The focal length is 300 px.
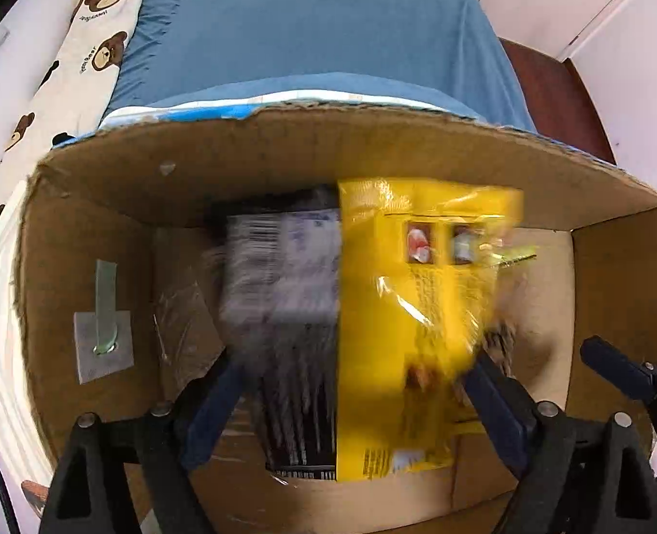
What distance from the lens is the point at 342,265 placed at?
10.0 centimetres

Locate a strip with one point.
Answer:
(104, 333)

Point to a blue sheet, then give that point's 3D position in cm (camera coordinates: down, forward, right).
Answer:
(321, 23), at (-63.8, 58.8, -3.2)

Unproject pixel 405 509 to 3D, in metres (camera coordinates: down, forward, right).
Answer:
(0.186, 0.165, 0.054)

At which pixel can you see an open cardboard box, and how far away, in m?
[399, 149], 0.087 m

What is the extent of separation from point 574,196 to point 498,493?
0.808 ft

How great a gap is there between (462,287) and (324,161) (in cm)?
6.4

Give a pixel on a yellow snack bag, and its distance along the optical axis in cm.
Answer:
[413, 313], 9.5 cm

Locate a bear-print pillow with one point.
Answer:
(80, 57)

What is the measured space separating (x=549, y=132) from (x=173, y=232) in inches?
65.52

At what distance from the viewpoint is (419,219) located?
9.8cm

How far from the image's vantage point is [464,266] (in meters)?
0.10

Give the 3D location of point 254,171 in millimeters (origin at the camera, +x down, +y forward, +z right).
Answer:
(-33, 98, -26)

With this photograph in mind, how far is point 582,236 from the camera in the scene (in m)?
0.18

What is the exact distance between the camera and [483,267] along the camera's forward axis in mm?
95

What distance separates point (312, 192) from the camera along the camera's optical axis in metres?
0.11

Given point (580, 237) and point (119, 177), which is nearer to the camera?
point (119, 177)

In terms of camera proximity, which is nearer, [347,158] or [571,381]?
[347,158]

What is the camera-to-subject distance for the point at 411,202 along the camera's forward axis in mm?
102

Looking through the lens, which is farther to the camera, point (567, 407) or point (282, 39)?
point (282, 39)

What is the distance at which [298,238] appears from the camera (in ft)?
0.35

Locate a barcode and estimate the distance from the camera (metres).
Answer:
(283, 284), 0.103 metres

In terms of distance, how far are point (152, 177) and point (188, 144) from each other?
0.03 m
